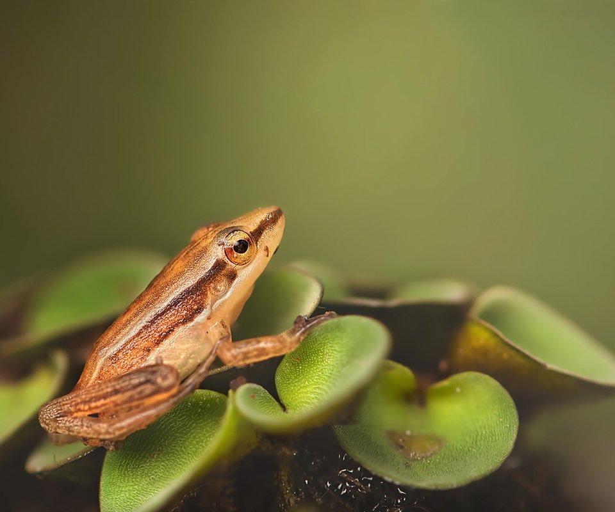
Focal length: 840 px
The picture puts the frog @ (177, 334) at a depth of 7.7 centimetres.
distance from the frog @ (177, 334) to the spot at pixel (483, 362) is roughly 2.8 centimetres
Going straight from the green leaf @ (432, 429) to the spot at pixel (280, 294) covers 1.8 centimetres.
The depth of the green leaf @ (432, 429) is 6.6 centimetres.
From the lens, the spot at pixel (11, 367) is about 8.5 centimetres away.
From the lens, the spot at pixel (379, 404) is about 6.5 centimetres away.
